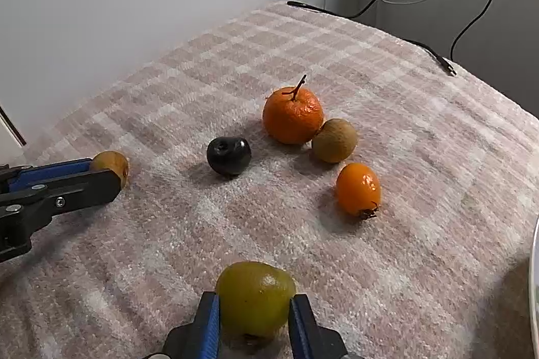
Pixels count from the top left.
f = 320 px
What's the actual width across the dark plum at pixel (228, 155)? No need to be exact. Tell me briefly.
Somewhere near 1 inch.
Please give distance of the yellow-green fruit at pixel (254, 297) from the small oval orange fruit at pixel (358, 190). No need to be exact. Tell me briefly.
3 inches or so.
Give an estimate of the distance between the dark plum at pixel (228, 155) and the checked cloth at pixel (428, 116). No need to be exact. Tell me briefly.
Best guess: 6 inches.
